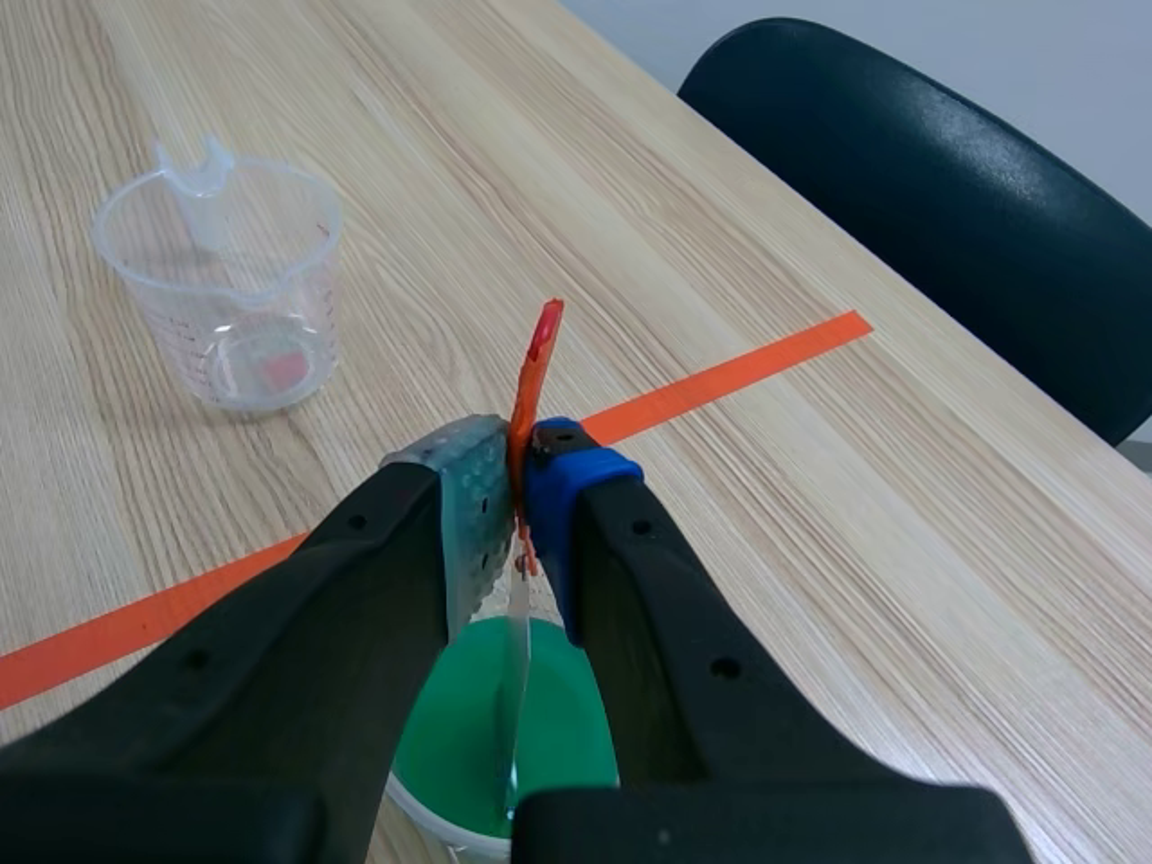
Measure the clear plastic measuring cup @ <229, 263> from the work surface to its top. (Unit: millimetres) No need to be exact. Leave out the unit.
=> 86
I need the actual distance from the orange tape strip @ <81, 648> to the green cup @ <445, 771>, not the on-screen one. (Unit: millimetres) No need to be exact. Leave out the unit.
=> 145
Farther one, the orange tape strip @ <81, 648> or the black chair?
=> black chair
